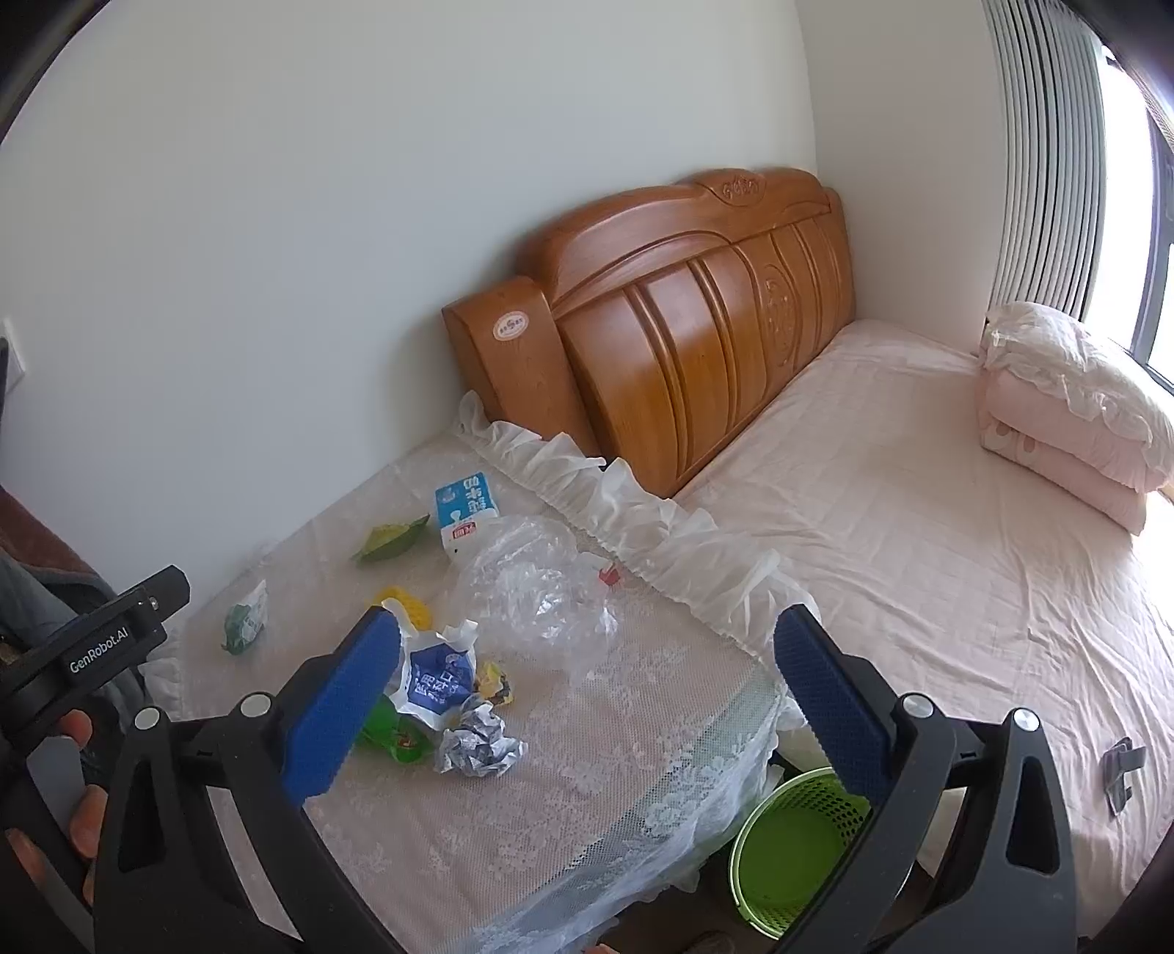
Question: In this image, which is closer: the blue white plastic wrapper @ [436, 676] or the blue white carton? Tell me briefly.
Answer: the blue white plastic wrapper

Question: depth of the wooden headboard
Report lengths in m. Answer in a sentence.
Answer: It's about 0.747 m away.

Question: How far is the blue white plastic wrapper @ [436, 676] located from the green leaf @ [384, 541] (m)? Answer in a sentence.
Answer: I get 0.230 m.

